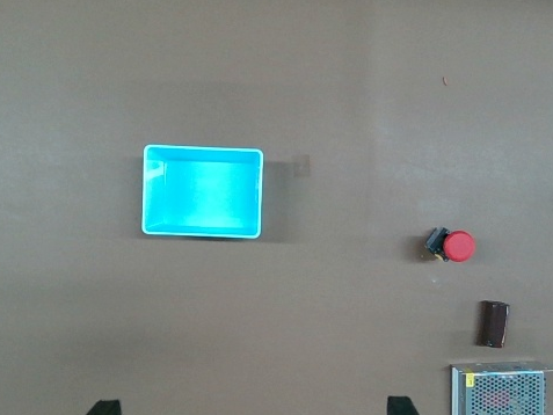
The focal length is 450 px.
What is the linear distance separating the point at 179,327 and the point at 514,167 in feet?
1.696

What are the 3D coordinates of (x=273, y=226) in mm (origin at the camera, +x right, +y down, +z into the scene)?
(-4, 27, 618)

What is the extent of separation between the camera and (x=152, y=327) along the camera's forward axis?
61.3 centimetres

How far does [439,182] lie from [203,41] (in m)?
0.376

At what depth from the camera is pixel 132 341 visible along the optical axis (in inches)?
24.11

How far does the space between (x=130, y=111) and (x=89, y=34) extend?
115 mm

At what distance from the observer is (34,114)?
2.023ft

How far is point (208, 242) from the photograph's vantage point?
2.022 ft

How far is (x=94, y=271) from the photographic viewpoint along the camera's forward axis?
0.613 meters

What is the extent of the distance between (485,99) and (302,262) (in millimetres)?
340

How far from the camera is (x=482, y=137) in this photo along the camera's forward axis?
2.046ft

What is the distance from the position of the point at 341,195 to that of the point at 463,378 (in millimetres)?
301

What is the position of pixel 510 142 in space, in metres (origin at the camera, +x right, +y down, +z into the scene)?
(0.326, -0.091, 0.624)

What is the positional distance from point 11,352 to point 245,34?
21.33 inches

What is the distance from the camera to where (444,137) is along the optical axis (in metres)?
0.623

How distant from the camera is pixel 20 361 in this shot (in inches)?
24.01

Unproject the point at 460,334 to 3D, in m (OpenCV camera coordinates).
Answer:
(0.261, 0.180, 0.619)

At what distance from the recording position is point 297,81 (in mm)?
622
